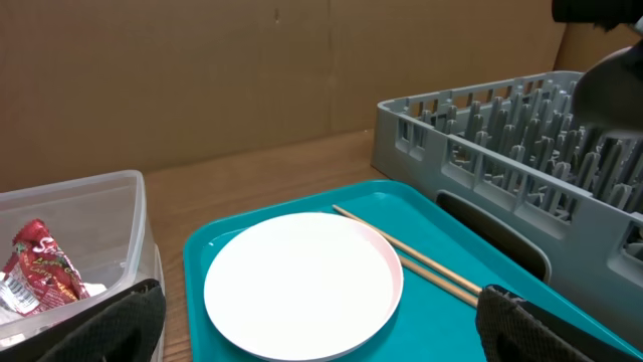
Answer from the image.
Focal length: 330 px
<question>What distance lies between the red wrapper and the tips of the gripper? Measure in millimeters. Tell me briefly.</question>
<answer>My estimate: 261 mm.</answer>
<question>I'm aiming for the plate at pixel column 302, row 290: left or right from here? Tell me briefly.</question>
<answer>Left!</answer>
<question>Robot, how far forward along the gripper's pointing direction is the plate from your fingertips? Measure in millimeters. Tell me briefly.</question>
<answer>Approx. 164 mm.</answer>
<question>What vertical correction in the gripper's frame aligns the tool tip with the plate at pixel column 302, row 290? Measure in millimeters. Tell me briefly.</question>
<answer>It's 158 mm down.</answer>
